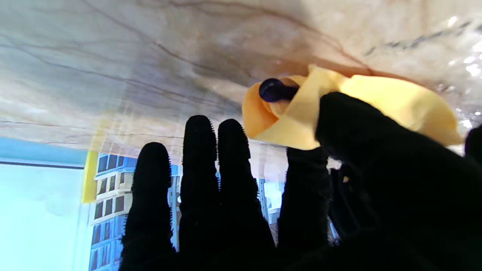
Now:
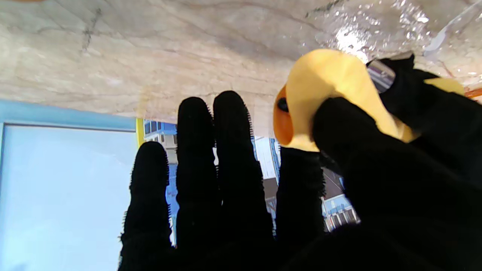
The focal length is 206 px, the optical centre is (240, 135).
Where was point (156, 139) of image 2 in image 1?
[112, 179]
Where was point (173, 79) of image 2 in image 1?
[129, 116]
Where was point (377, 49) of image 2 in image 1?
hidden
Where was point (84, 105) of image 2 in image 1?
[4, 132]
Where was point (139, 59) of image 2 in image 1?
[62, 85]
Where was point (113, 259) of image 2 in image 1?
out of view
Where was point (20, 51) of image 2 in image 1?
out of view
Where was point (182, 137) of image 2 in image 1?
on the gripper
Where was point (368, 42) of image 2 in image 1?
hidden
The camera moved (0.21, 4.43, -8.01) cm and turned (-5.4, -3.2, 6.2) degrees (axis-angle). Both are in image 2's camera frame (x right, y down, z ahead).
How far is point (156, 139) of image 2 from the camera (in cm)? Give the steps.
Same point in image 1: (112, 179)
Lens distortion: small
Without the rotation = (112, 179) rotated by (5.4, 3.2, -6.2) degrees = (134, 170)
Disparity in y = 170 − 139 = 31 px
Pixels from centre = 170 − 135 = 35 px
Depth = (focal length × move down − pixels from centre × move ahead) ÷ disparity = (206 × 4.43 − 35 × (-8.01)) ÷ 31 = (912.58 − (-280.35)) ÷ 31 = 1192.93 ÷ 31 = 38.5 cm
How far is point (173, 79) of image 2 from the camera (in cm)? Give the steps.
Same point in image 1: (129, 116)
Lens distortion: small
Without the rotation = (129, 116) rotated by (5.4, 3.2, -6.2) degrees = (140, 108)
Disparity in x = 140 − 173 = -33 px
Pixels from centre = 140 − 240 = -100 px
Depth = (focal length × move right − pixels from centre × move ahead) ÷ disparity = (206 × 0.21 − (-100) × (-8.01)) ÷ (-33) = (43.26 − 801) ÷ (-33) = -757.74 ÷ (-33) = 23.0 cm
